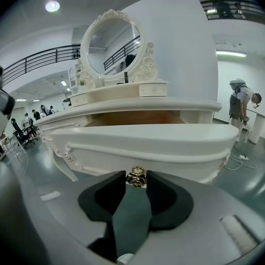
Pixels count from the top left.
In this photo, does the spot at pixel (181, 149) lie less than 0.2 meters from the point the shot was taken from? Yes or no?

Yes

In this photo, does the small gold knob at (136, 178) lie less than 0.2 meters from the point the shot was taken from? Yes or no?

Yes

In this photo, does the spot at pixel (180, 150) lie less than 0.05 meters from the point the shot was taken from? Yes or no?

No

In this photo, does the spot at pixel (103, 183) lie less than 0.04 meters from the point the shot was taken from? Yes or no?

No

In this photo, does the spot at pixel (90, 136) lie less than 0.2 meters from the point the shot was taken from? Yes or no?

Yes

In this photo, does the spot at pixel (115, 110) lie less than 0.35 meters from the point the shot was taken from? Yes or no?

Yes

